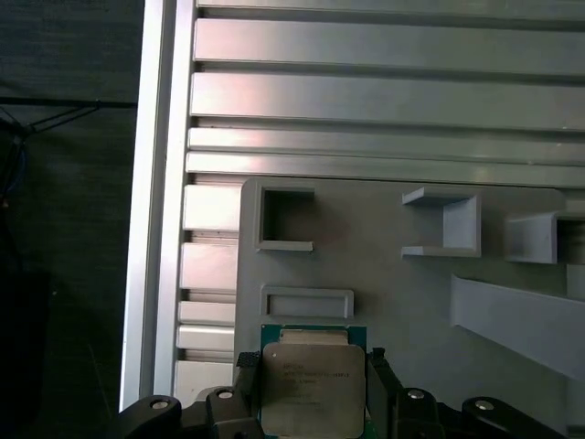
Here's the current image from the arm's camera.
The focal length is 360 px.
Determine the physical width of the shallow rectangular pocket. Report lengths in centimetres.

1.8

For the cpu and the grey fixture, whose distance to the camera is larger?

grey fixture

